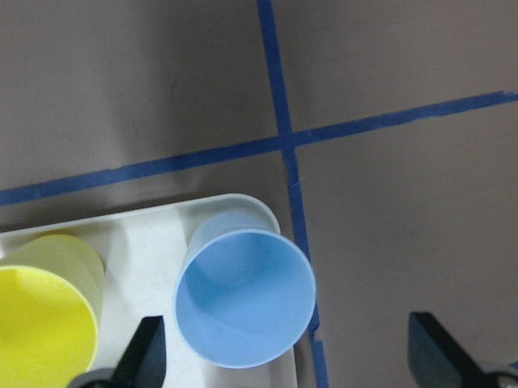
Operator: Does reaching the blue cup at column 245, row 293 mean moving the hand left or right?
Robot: Left.
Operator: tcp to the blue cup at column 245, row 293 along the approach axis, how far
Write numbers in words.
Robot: Twelve centimetres.
